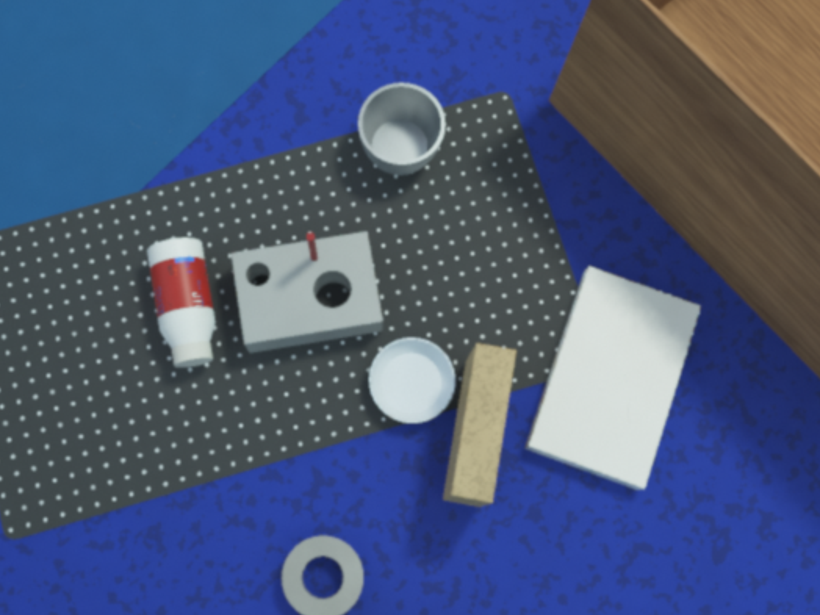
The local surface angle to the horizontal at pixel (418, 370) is 0°.
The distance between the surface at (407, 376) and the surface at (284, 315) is 0.111 m.
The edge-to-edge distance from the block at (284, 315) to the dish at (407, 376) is 0.015 m.
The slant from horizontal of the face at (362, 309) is 0°.
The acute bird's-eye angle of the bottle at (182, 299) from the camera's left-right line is 78°.
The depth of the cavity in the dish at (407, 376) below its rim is 0.016 m.
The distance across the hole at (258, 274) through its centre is 0.019 m.
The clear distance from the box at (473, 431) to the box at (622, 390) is 0.028 m.
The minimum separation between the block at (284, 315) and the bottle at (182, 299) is 0.022 m.
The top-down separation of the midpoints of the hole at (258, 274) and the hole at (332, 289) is 0.059 m.
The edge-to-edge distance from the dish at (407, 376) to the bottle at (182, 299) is 0.124 m.
